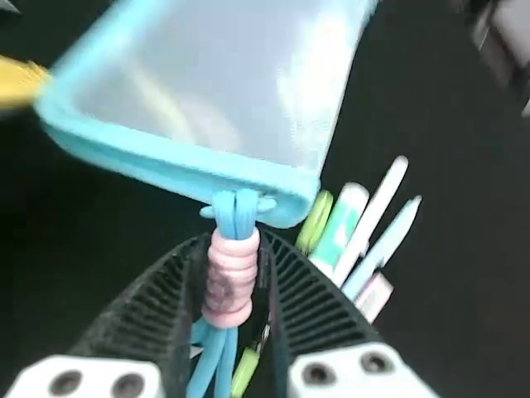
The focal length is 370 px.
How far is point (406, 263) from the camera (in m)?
0.287
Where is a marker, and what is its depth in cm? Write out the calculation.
Location: (391, 240)
Endpoints: (377, 242), (393, 254)
Span in pixels = √((393 − 377)² + (254 − 242)²) = 20 px
Real span ≈ 1.5 cm
Distance = focal length × real span ÷ span in pixels = 370 × 1.5 ÷ 20 = 27.8 cm
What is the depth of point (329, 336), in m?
0.084
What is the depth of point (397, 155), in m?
0.304
